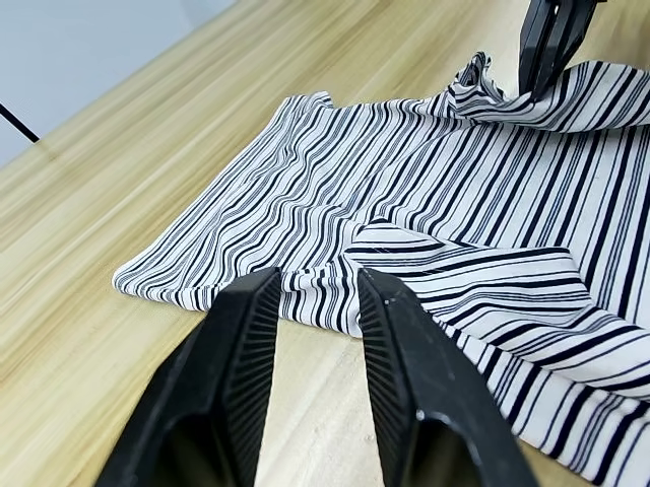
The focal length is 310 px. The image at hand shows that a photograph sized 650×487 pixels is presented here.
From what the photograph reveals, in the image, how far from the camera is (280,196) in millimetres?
295

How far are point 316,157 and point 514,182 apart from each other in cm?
17.9

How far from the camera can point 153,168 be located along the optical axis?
41.9 cm

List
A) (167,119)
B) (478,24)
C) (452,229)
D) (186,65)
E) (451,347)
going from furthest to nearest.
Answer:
(186,65) → (167,119) → (478,24) → (452,229) → (451,347)

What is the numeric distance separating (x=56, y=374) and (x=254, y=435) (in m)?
0.273

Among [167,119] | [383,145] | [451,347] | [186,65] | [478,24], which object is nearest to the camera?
[451,347]

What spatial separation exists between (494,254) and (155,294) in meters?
0.255

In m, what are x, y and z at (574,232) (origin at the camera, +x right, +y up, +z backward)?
(0.150, 0.017, -0.187)

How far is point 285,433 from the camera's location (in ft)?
0.555

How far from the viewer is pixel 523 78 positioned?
0.200m

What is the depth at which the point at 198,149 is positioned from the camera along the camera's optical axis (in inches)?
16.34

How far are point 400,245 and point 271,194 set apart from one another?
15.5cm

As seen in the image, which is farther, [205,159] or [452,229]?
[205,159]

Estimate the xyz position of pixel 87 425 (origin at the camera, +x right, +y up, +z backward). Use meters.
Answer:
(-0.163, -0.113, -0.209)

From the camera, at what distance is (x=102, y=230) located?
0.361m

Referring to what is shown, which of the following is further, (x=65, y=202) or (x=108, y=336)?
(x=65, y=202)

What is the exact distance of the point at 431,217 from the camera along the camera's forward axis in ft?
0.736

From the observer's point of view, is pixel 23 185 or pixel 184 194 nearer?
pixel 184 194

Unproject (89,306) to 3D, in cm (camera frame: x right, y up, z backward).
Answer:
(-21.9, -4.3, -28.4)

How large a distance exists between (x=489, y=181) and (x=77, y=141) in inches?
28.14

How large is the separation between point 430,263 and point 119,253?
1.018 ft

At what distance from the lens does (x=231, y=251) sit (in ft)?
0.872

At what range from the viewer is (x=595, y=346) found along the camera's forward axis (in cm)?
14.0
